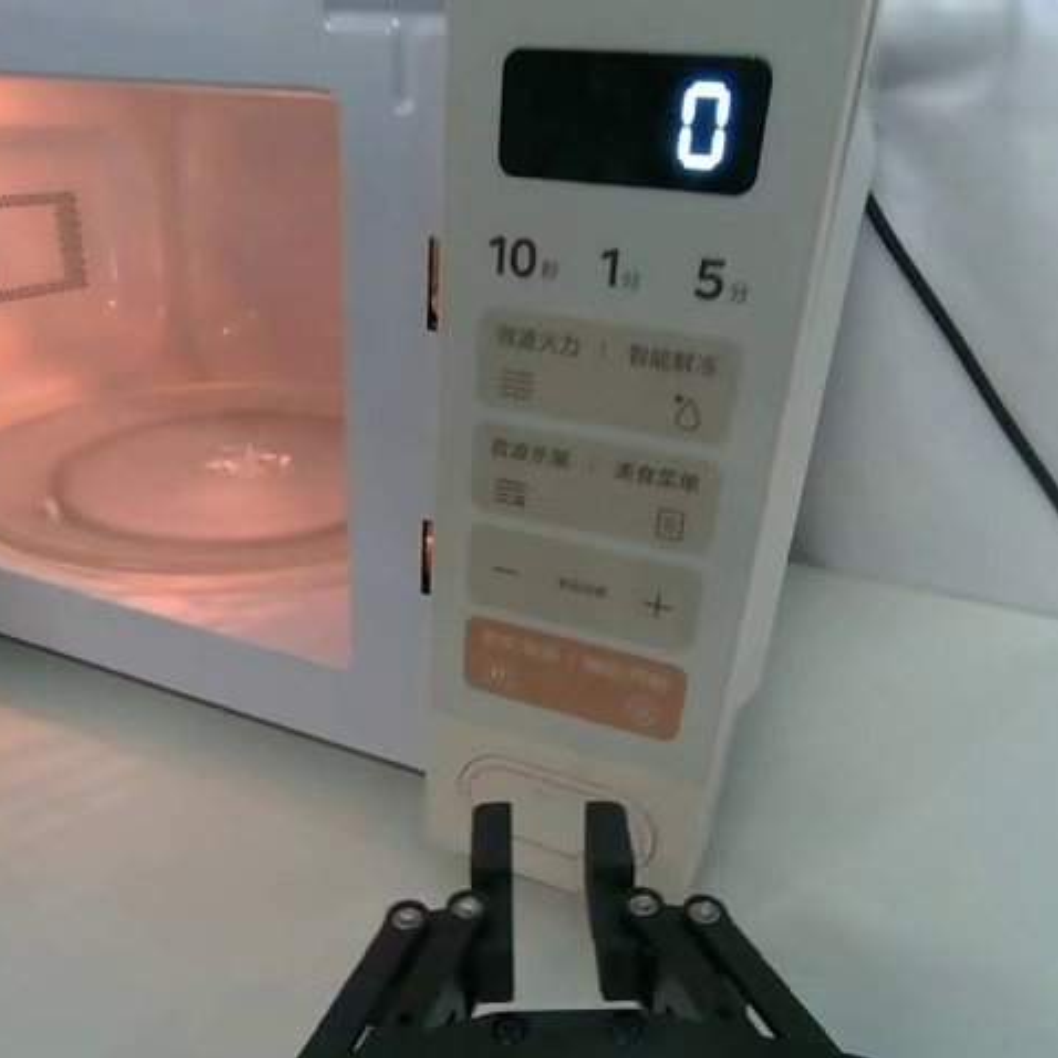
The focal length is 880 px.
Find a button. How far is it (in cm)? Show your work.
Position in the image: (567, 585)
Endpoints: (469, 563), (696, 613)
Apparent span = sqrt((696 - 469)^2 + (613 - 563)^2) = 232 px
True span ≈ 5.8 cm
Distance = focal length * true span / apparent span = 880 * 5.8 / 232 = 22.0 cm
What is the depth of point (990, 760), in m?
0.348
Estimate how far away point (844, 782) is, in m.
0.332
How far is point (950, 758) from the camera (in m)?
0.348
